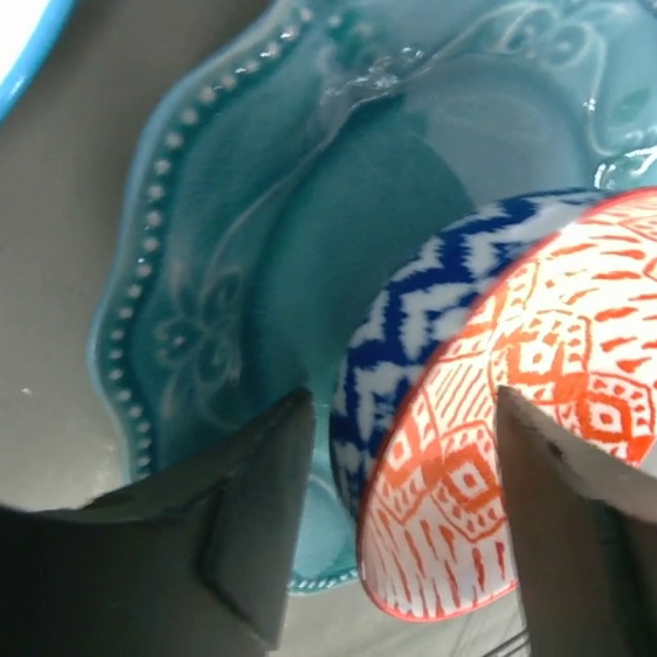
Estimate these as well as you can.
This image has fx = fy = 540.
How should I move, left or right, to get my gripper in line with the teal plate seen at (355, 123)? Left.
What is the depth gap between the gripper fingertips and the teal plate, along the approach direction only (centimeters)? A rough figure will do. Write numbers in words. Three centimetres.
